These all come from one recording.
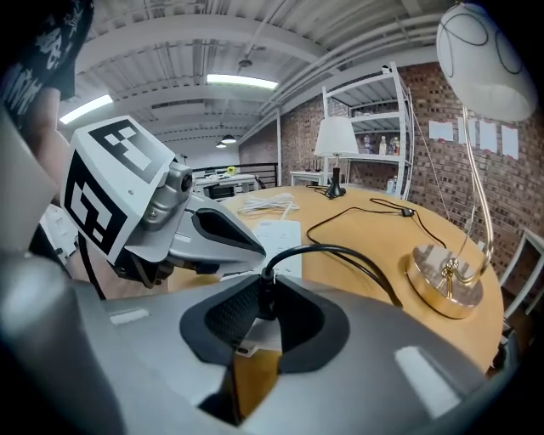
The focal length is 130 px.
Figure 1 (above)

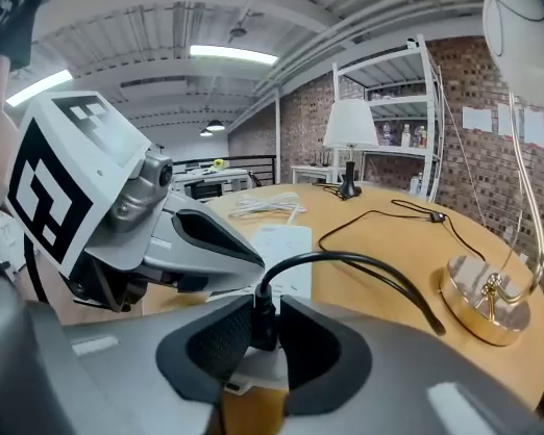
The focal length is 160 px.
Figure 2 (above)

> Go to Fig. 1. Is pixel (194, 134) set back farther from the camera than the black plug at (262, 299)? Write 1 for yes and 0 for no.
1
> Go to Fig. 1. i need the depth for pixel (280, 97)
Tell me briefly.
Approximately 2.26 meters.
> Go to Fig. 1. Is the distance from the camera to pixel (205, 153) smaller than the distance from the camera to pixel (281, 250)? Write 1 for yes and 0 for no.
0
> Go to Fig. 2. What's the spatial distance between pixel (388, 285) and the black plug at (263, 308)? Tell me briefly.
Around 0.16 meters.
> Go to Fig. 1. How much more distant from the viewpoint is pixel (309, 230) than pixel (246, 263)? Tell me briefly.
0.15 meters, approximately.
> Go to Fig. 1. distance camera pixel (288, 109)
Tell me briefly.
About 2.56 meters.
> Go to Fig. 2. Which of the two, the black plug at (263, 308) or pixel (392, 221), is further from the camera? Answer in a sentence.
Pixel (392, 221) sits farther back.
